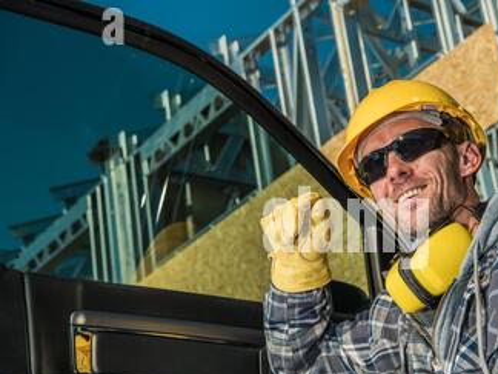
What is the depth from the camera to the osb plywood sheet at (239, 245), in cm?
346.3
